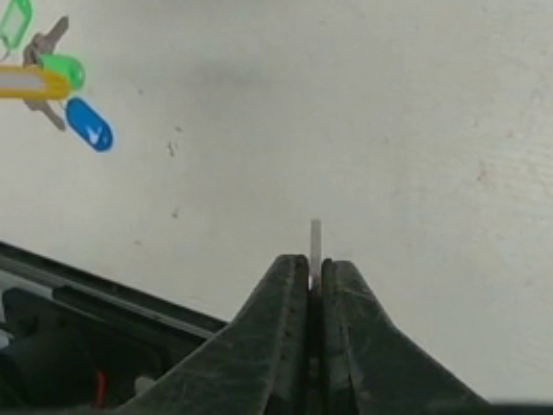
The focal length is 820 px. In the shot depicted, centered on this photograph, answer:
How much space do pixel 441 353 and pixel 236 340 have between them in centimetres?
33.3

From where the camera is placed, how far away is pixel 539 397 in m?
0.385

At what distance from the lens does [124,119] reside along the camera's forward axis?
0.542 metres

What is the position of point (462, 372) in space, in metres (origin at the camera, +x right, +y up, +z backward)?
(0.094, -0.083, -0.412)

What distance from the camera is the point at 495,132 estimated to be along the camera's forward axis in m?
0.362

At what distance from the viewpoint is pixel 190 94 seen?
1.610 feet

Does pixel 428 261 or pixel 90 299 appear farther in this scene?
pixel 90 299

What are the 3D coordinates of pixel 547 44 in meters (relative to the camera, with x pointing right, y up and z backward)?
(0.113, 0.068, -0.333)

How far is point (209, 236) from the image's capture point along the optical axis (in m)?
0.516

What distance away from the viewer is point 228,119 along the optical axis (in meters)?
0.476

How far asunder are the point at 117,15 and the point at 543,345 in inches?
12.68

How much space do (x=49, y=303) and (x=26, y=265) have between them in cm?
4.5

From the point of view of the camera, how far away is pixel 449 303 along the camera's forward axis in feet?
1.329

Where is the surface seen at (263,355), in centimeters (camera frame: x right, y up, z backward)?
(-0.1, -1.7, -9.7)

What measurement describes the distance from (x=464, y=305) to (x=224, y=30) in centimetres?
19.9

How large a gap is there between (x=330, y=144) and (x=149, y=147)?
0.151 metres

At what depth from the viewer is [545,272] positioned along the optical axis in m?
0.364

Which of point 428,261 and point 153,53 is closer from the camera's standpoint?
point 428,261

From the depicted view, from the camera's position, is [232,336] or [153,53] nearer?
[232,336]

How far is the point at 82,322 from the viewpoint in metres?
0.627

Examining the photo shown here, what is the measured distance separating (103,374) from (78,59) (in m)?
0.235

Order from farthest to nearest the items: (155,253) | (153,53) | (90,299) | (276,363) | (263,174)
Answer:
(90,299)
(155,253)
(153,53)
(263,174)
(276,363)

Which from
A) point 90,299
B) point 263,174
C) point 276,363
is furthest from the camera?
point 90,299
